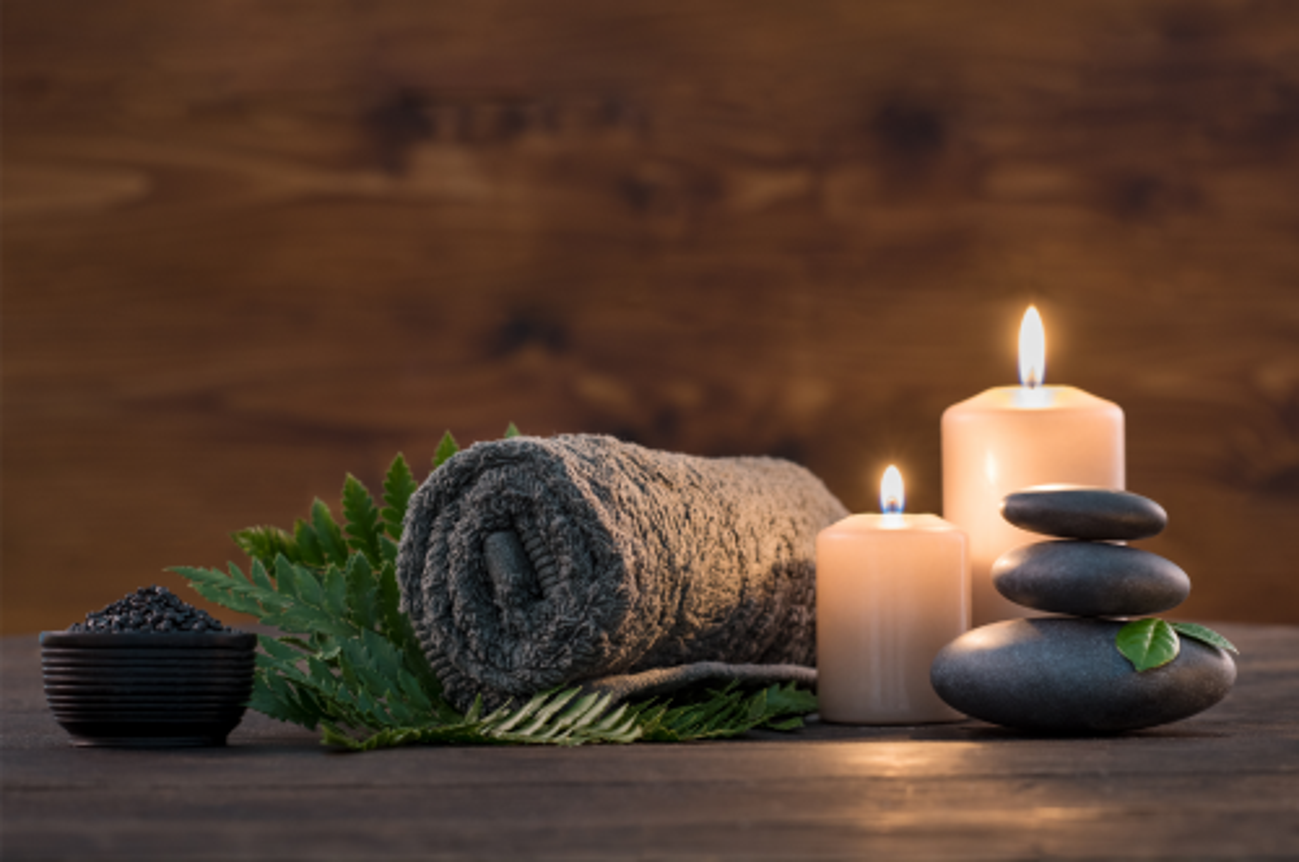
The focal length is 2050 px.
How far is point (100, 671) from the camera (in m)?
0.736
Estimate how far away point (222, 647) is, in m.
0.745
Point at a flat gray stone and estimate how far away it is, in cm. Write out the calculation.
Pixel: (1074, 678)
Opposite edges: (931, 671), (1230, 686)
Apparent size = √((1230 − 931)² + (686 − 671)²) = 299 px
Physical size ≈ 11.4 cm
Depth = focal length × physical size / apparent size = 2050 × 11.4 / 299 = 78.2 cm
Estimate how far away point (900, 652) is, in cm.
84.0
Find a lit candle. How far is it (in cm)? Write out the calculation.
Pixel: (1022, 458)
Opposite edges: (975, 624), (1040, 318)
Apparent size = √((1040 − 975)² + (624 − 318)²) = 313 px
Physical size ≈ 13.5 cm
Depth = focal length × physical size / apparent size = 2050 × 13.5 / 313 = 88.4 cm
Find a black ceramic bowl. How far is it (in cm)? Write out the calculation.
Pixel: (149, 686)
Opposite edges: (45, 686), (250, 686)
Apparent size = 250 − 45 = 205 px
Physical size ≈ 7.4 cm
Depth = focal length × physical size / apparent size = 2050 × 7.4 / 205 = 74.0 cm
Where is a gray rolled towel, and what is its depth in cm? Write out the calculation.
Pixel: (611, 567)
Opposite edges: (398, 572), (814, 562)
Apparent size = √((814 − 398)² + (572 − 562)²) = 416 px
Physical size ≈ 16.1 cm
Depth = focal length × physical size / apparent size = 2050 × 16.1 / 416 = 79.3 cm
